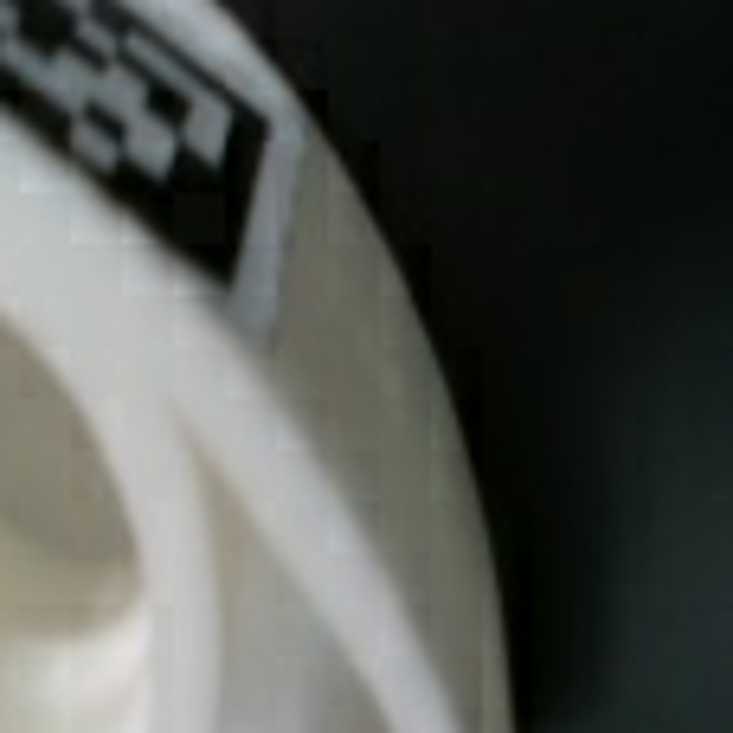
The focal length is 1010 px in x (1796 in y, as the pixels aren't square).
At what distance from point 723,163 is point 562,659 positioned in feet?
0.095

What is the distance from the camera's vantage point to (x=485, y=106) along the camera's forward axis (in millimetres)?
82

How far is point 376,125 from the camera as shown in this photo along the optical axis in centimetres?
8.2

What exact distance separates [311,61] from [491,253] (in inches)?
0.67

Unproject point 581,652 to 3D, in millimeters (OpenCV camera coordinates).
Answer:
(20, 15, 92)

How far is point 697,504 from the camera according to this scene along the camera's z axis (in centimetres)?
8.9

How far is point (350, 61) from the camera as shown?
81 mm

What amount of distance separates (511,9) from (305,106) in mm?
17

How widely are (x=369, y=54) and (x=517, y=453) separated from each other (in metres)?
0.023

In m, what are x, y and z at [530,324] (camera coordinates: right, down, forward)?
(0.014, -0.002, 0.086)

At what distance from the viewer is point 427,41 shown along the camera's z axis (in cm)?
8.1

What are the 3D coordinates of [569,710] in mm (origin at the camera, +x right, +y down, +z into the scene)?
(19, 18, 94)

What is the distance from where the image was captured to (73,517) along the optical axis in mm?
81

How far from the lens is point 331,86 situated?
0.082m

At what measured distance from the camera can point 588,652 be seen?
0.302 ft

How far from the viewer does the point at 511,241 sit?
0.276 ft
